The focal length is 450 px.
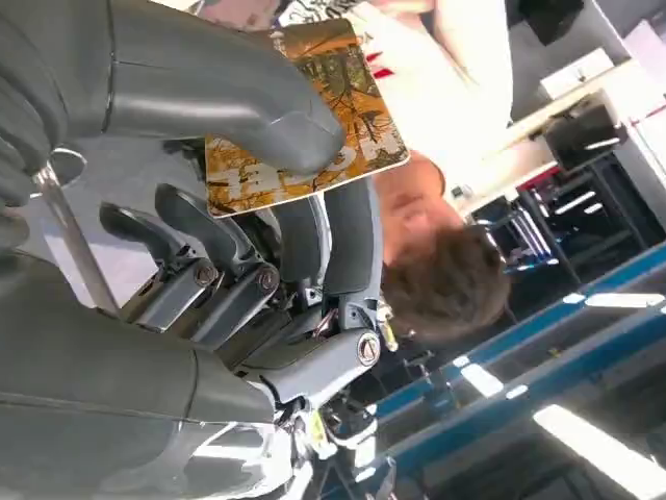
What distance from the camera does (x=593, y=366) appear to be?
161.81 inches

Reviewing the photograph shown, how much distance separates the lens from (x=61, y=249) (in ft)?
6.265

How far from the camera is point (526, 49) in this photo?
114.01 inches

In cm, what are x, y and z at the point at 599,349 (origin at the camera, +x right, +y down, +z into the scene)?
(245.6, 91.6, 407.7)

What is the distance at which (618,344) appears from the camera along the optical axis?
4073mm

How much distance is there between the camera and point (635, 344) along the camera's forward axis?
13.382ft

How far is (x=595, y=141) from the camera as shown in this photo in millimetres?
3007

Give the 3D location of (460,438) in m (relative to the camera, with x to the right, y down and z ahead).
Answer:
(1.173, 1.732, 4.103)

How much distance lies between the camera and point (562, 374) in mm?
4103

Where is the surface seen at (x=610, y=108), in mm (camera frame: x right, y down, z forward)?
(1831, -932, 2933)

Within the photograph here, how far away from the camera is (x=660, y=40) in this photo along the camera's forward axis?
4417 millimetres

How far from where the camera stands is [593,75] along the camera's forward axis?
2.510 metres

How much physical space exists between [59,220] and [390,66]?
1.731 metres
